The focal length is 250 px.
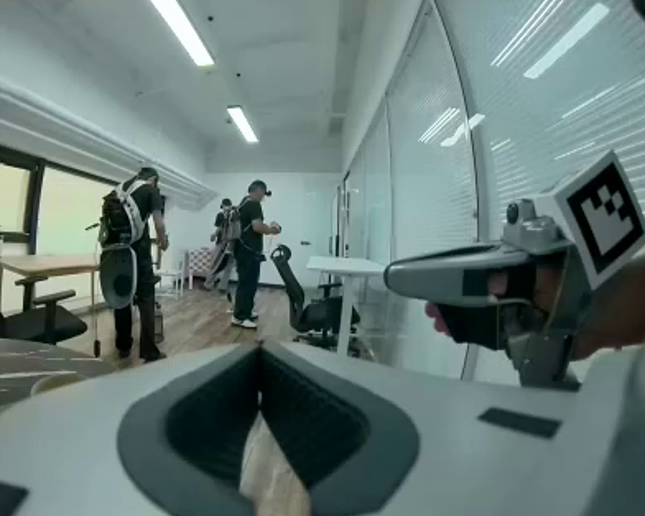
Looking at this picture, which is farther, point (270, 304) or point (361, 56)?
point (270, 304)

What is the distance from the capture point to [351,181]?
389.4 centimetres

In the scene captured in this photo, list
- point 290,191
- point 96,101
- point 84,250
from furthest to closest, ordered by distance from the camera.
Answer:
point 290,191 → point 84,250 → point 96,101

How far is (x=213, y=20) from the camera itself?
1746mm

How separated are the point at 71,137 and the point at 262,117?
10.914 ft

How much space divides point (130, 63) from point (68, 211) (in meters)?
2.15

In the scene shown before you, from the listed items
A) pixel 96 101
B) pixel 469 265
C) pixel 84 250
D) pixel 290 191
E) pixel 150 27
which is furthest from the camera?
pixel 290 191

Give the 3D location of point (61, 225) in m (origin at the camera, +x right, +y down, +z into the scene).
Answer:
(-2.978, -0.255, 1.854)

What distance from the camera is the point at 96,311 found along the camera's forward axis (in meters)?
2.22

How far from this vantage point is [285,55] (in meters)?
2.53

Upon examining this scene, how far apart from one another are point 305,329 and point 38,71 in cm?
358.2

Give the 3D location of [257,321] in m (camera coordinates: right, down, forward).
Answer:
(-0.788, 0.818, 3.061)

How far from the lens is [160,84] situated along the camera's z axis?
2.51 meters

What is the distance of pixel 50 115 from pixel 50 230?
142.3cm

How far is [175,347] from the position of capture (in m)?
2.00

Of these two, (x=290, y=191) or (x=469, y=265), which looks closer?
(x=469, y=265)

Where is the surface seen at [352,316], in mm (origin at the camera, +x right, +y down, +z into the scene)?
(256, 480, 2110)

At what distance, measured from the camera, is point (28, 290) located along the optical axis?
94.9 cm

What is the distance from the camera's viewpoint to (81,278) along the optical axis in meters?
2.17

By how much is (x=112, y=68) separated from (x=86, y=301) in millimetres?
3108

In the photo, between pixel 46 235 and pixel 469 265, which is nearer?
pixel 469 265

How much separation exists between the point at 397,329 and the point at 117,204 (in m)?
2.21

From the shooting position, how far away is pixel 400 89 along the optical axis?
160.0 cm
